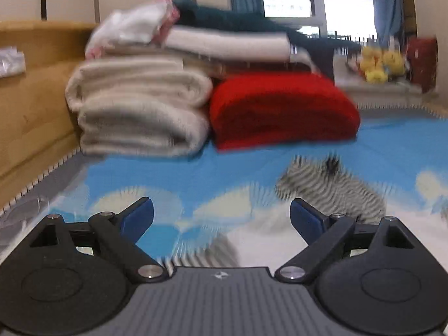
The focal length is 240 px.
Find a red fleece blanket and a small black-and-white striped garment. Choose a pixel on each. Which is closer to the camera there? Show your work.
Red fleece blanket: pixel (264, 108), depth ≈ 76.8 cm
Small black-and-white striped garment: pixel (336, 191), depth ≈ 51.9 cm
Depths: 51.9 < 76.8
Closer: small black-and-white striped garment
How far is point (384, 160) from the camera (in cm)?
64.5
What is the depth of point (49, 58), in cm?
69.6
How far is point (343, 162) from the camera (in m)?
0.668
